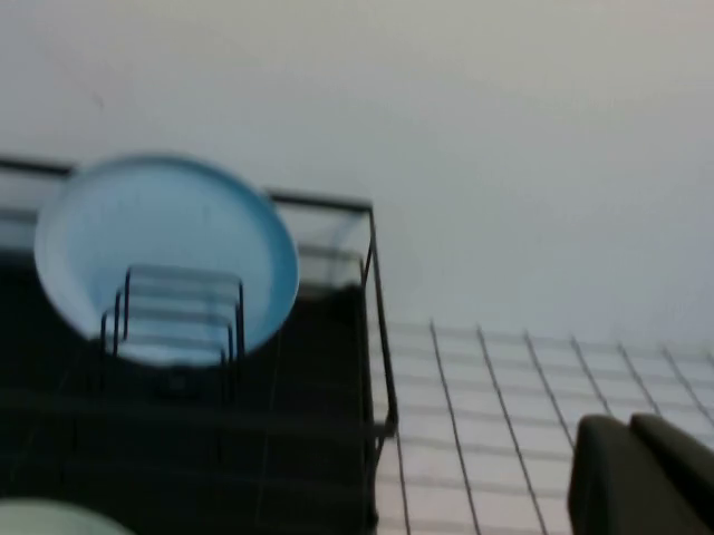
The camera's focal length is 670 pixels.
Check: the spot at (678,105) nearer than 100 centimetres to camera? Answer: Yes
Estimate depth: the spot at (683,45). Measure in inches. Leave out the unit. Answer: 21.6
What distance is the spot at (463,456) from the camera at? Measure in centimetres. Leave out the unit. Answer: 52.6
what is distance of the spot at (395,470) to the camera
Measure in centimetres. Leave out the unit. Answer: 50.1
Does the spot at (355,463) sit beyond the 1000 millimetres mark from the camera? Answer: No
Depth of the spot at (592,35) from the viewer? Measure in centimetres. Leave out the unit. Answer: 54.2
